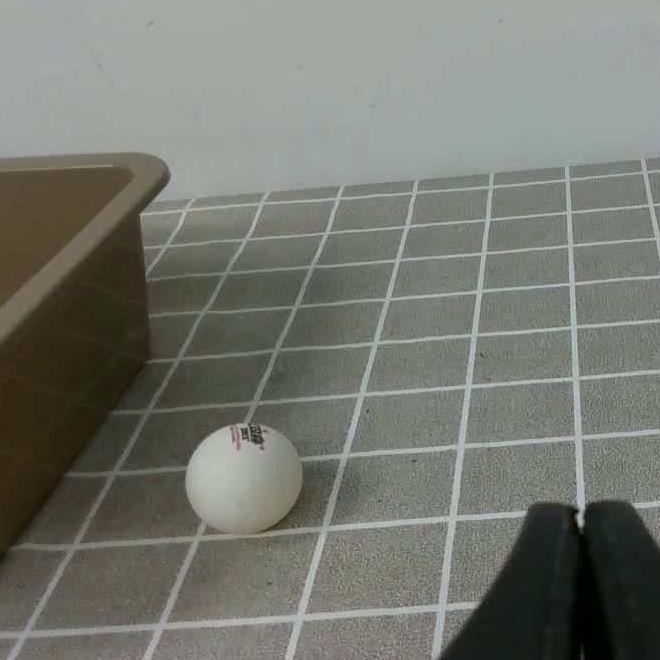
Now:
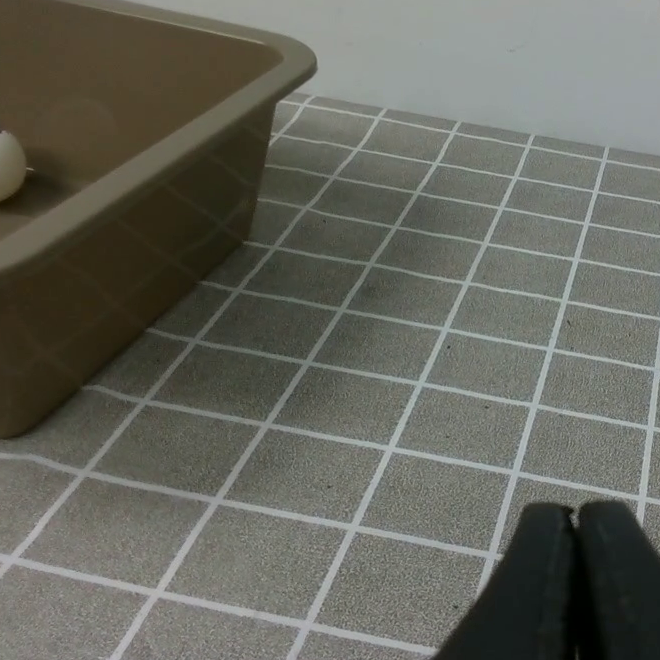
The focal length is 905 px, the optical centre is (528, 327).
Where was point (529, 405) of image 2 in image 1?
[456, 447]
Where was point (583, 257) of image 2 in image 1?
[486, 287]
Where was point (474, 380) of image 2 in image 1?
[397, 437]
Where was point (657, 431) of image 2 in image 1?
[585, 439]
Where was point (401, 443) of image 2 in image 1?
[335, 520]
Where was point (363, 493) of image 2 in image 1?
[304, 580]
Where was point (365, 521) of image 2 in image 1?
[310, 608]
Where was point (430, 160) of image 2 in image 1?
[320, 231]
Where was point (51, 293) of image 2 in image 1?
out of view
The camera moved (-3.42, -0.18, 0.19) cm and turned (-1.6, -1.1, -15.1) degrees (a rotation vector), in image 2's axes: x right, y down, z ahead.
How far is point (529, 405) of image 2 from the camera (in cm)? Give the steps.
In image 1: (456, 447)
Lens distortion: small
With the camera's turn undone = (456, 447) rotated by (1.6, 1.1, 15.1) degrees = (448, 401)
Shift in x = 448 - 529 = -81 px
Pixels from centre = 448 - 528 = -80 px
Depth = (focal length * move right - pixels from centre * move ahead) / shift = (905 * (-3.42) - (-80) * 0.19) / (-81) = (-3095.1 - (-15.2)) / (-81) = -3079.9 / (-81) = 38.0 cm
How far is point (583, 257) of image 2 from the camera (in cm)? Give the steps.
In image 1: (486, 287)
Lens distortion: small
With the camera's turn undone = (486, 287) rotated by (1.6, 1.1, 15.1) degrees = (518, 255)
Shift in x = 518 - 583 = -65 px
Pixels from centre = 518 - 528 = -10 px
Depth = (focal length * move right - pixels from centre * move ahead) / shift = (905 * (-3.42) - (-10) * 0.19) / (-65) = (-3095.1 - (-1.9)) / (-65) = -3093.2 / (-65) = 47.6 cm
